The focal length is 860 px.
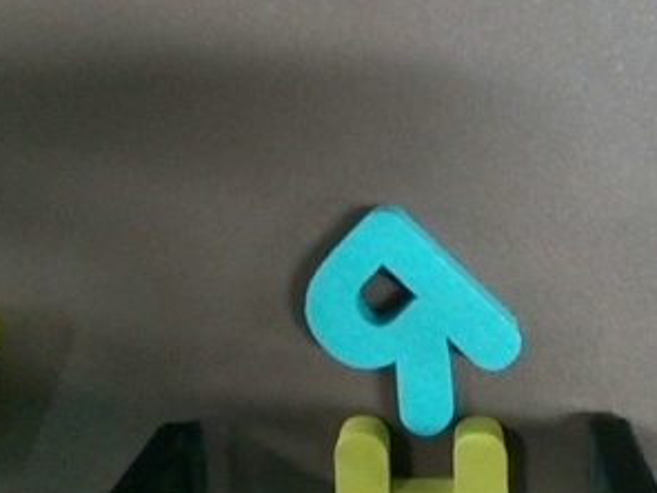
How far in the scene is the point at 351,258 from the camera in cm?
14.3

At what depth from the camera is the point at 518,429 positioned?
15.1 cm

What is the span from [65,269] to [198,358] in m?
0.028

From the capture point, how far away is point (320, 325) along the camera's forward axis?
14.6 cm

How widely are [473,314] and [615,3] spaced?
0.056 m

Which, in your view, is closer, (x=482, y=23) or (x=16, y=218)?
(x=482, y=23)

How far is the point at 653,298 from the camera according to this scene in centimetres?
14.2

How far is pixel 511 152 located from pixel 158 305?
0.222 ft

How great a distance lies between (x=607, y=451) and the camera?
138 mm

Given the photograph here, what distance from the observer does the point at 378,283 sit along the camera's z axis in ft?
0.490

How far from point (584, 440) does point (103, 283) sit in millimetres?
89

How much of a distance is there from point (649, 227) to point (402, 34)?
0.053m

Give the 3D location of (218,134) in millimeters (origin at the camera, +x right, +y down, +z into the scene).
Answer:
(-19, -20, 151)

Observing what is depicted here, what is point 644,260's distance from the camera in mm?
141

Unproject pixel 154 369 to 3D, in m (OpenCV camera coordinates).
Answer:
(-0.030, 0.021, 0.162)

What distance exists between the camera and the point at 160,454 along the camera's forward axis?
0.489 ft

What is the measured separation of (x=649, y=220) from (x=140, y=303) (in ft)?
0.294

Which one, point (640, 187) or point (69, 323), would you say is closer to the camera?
point (640, 187)

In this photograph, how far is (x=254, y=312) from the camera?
15.6 cm

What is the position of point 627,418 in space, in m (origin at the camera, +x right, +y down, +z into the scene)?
(0.052, 0.030, 0.147)
